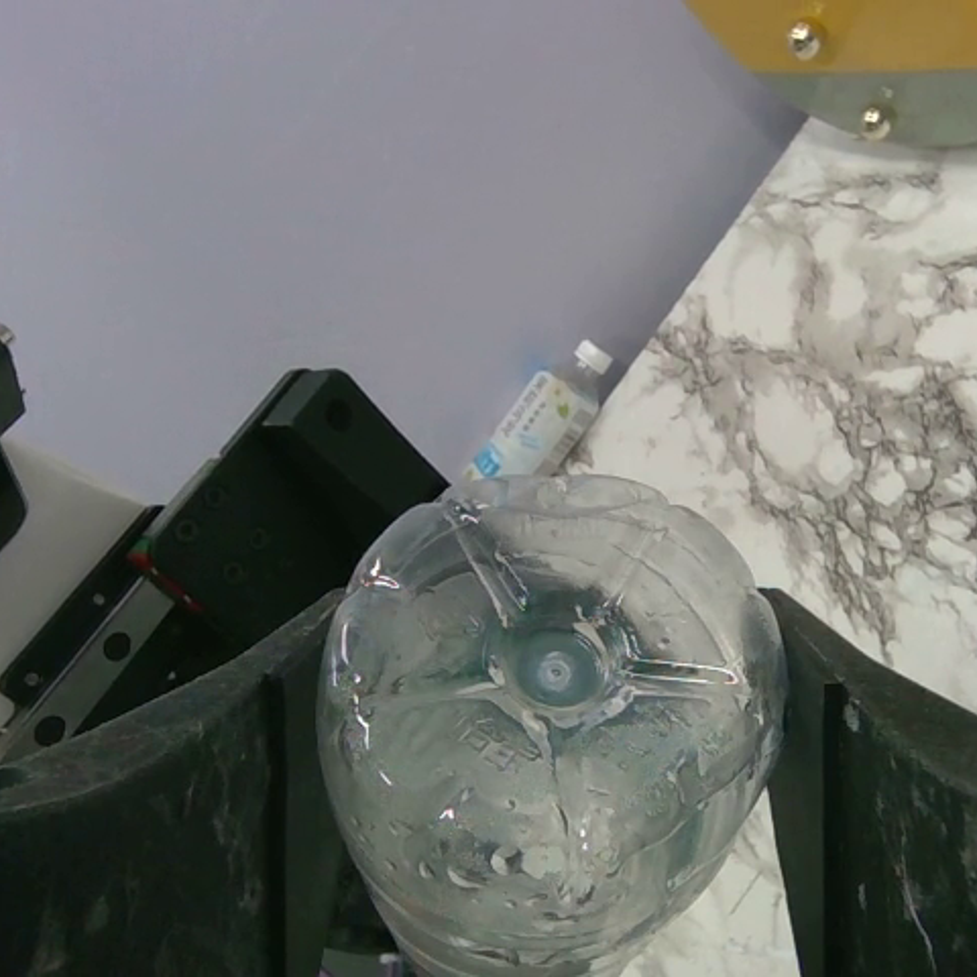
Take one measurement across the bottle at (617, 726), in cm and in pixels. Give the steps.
Actual span ≈ 6.0 cm
Opposite edges: (318, 726), (780, 726)
Span in the image = 780 − 318 = 462 px
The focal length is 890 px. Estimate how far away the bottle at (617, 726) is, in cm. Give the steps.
Distance = focal length × actual span ÷ span in the image = 890 × 6.0 ÷ 462 = 11.6 cm
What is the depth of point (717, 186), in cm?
74.9
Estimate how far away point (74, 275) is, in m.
0.601
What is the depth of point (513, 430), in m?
0.743
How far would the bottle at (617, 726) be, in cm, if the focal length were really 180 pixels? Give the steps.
Distance = focal length × actual span ÷ span in the image = 180 × 6.0 ÷ 462 = 2.3 cm
